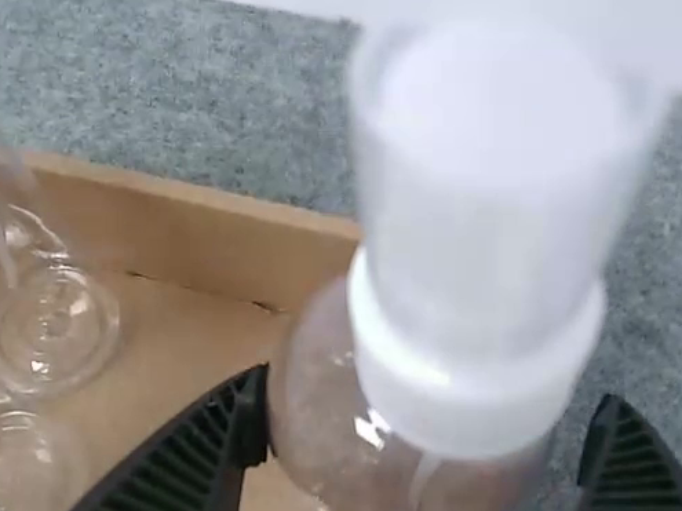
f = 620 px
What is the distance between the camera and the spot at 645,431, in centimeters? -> The distance from the camera to the spot at 645,431 is 10.4 centimeters.
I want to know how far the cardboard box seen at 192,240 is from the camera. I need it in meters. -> The cardboard box seen at 192,240 has a depth from the camera of 0.167 meters.
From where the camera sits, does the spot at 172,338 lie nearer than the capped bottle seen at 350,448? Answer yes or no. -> no
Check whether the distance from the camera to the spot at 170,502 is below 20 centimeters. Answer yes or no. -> yes
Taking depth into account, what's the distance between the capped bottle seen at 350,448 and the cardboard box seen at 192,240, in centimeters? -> Measured in 3D, the distance from the capped bottle seen at 350,448 to the cardboard box seen at 192,240 is 8.4 centimeters.
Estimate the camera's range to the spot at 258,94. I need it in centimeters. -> The estimated depth of the spot at 258,94 from the camera is 22.7 centimeters.
